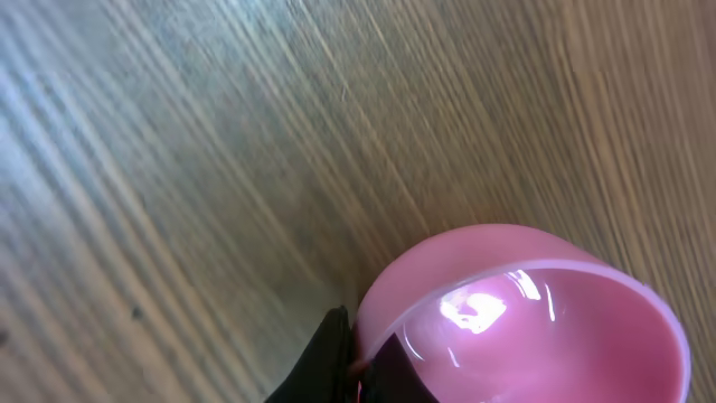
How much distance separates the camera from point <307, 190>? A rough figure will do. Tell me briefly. The distance between the lens and point <307, 190> is 10cm.
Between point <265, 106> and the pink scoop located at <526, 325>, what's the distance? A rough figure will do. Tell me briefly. distance from point <265, 106> to the pink scoop located at <526, 325> is roughly 10cm
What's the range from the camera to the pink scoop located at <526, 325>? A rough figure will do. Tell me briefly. In camera coordinates, the pink scoop located at <526, 325> has a depth of 11cm.
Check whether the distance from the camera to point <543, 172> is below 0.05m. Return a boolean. False
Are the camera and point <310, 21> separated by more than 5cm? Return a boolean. True
